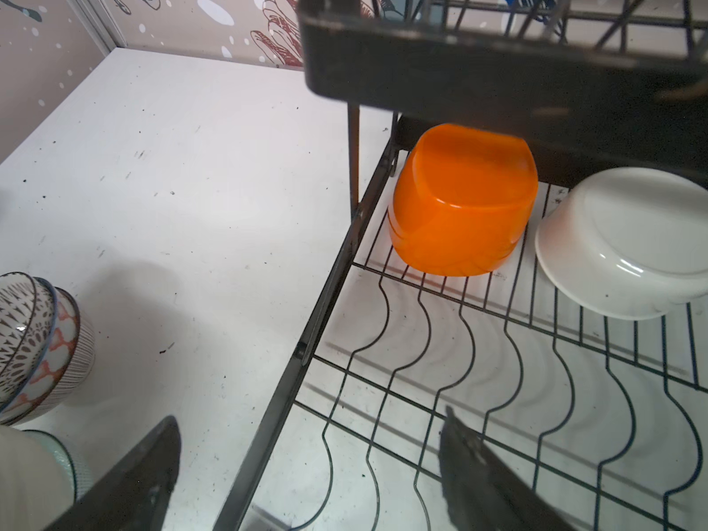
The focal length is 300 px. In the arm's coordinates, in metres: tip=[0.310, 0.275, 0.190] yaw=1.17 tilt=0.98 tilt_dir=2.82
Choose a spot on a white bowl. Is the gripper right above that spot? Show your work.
White bowl: pixel (634, 242)
Where the gripper would land: (334, 435)
Gap right in the picture: about 0.218 m
Gap up in the picture: about 0.106 m
Picture right, in the arm's axes = (cos(yaw), sin(yaw)) = (cos(1.17), sin(1.17)) = (0.390, 0.921)
Picture up, in the arm's axes = (-sin(yaw), cos(yaw)) = (-0.921, 0.390)
Move = gap right * picture right + gap up * picture up = 0.218 * (0.390, 0.921) + 0.106 * (-0.921, 0.390) = (-0.013, 0.242) m
Goal = tip + move = (0.310, 0.275) + (-0.013, 0.242) = (0.297, 0.517) m
Distance to move = sqrt((-0.013)^2 + 0.242^2) = 0.242 m
Lined up (within 0.02 m)? 0.242 >= 0.02, so no
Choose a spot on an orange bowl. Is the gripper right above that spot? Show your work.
Orange bowl: pixel (463, 200)
Where the gripper would land: (334, 435)
Gap right in the picture: about 0.104 m
Gap up in the picture: about 0.136 m
Picture right, in the arm's axes = (cos(yaw), sin(yaw)) = (cos(1.17), sin(1.17)) = (0.390, 0.921)
Picture up, in the arm's axes = (-sin(yaw), cos(yaw)) = (-0.921, 0.390)
Move = gap right * picture right + gap up * picture up = 0.104 * (0.390, 0.921) + 0.136 * (-0.921, 0.390) = (-0.085, 0.149) m
Goal = tip + move = (0.310, 0.275) + (-0.085, 0.149) = (0.225, 0.424) m
Distance to move = sqrt((-0.085)^2 + 0.149^2) = 0.172 m
Lined up (within 0.02 m)? 0.172 >= 0.02, so no
